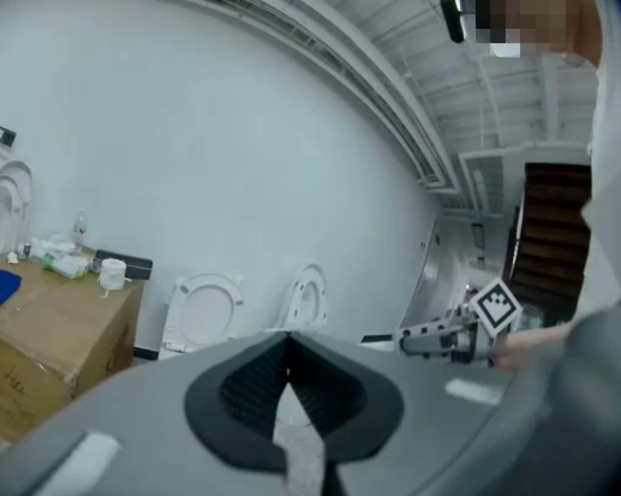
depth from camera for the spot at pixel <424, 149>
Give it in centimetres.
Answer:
approximately 173.5 cm
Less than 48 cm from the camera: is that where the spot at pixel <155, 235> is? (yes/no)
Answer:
no
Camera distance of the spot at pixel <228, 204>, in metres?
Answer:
approximately 1.028 m
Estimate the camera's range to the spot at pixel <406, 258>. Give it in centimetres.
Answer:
approximately 243.1 cm
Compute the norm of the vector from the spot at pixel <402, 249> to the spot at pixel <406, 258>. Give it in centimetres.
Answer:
approximately 20.4 cm
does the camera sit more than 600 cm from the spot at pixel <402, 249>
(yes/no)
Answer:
no
